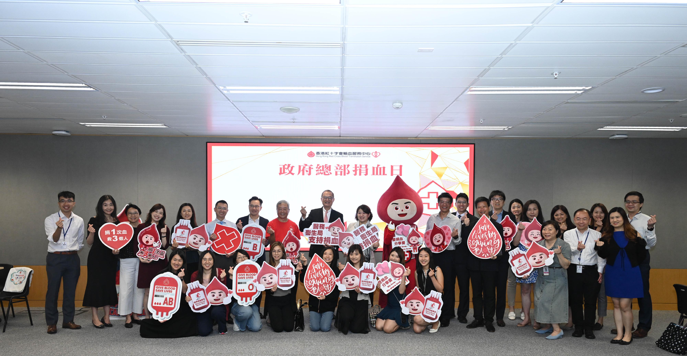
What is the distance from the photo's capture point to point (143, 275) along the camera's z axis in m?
5.01

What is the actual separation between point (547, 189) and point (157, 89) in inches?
243

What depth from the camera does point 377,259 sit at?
7.17 meters

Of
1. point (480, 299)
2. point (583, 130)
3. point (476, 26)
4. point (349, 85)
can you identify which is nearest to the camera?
point (476, 26)

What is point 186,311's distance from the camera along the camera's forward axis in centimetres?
464

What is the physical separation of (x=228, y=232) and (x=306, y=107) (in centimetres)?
171

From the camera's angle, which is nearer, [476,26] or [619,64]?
[476,26]

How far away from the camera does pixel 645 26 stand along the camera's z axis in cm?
271

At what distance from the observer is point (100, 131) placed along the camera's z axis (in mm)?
6699

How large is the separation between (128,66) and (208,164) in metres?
3.77

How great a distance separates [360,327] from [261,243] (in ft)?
4.91

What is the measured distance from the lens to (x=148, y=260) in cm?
495

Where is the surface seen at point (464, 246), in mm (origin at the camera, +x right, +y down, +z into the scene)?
(1443, 815, 5191)

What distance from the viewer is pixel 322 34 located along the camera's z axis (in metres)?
2.85

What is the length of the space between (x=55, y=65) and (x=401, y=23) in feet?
9.19

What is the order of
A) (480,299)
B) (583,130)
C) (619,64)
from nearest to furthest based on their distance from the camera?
(619,64) < (480,299) < (583,130)

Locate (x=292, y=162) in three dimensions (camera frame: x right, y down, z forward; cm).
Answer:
(-85, -25, 721)

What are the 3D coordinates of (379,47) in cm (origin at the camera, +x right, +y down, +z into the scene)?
(26, -93, 310)

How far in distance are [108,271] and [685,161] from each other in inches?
350

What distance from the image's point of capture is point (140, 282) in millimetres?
5023

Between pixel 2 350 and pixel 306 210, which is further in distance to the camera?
pixel 306 210

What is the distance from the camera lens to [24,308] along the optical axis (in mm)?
6121

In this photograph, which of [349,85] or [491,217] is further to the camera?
[491,217]
